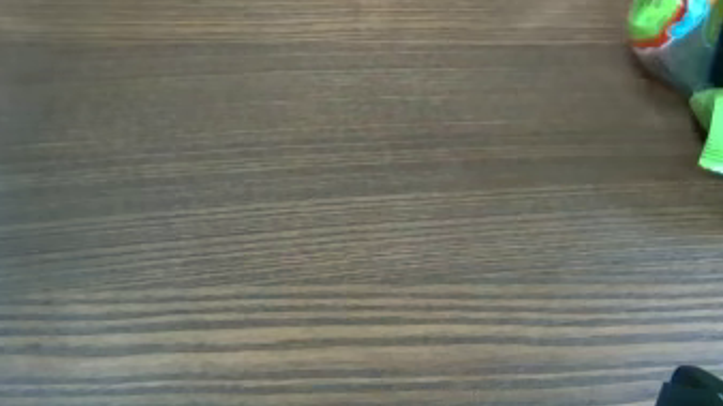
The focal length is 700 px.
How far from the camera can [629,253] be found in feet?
0.923

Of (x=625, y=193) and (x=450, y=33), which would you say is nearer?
(x=625, y=193)

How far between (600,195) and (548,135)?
3.4 centimetres

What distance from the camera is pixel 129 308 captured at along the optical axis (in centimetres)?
23.7

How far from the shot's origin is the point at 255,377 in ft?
0.763

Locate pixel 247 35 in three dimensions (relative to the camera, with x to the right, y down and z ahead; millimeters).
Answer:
(-52, -77, 310)

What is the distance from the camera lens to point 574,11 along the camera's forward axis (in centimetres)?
35.0

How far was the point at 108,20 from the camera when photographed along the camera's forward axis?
0.303 m

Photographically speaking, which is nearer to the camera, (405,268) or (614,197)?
(405,268)

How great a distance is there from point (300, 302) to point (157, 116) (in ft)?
0.326

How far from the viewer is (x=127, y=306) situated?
9.34 inches

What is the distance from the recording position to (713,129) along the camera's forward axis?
0.925ft

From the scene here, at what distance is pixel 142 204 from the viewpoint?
0.258 meters

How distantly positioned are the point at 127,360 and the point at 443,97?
17.1 centimetres

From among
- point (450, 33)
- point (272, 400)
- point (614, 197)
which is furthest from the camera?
point (450, 33)

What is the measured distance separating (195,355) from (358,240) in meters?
0.073

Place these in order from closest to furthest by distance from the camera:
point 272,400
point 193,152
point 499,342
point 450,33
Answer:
point 272,400 → point 499,342 → point 193,152 → point 450,33

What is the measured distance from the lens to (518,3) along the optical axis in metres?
0.348

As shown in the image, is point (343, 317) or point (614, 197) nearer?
point (343, 317)

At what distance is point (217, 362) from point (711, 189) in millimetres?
218

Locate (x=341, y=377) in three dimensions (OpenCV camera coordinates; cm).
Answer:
(-0.7, 5.8, 23.7)

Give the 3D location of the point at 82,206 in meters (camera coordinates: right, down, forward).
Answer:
(-0.105, 0.001, 0.254)

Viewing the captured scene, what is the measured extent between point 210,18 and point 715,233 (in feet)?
0.772
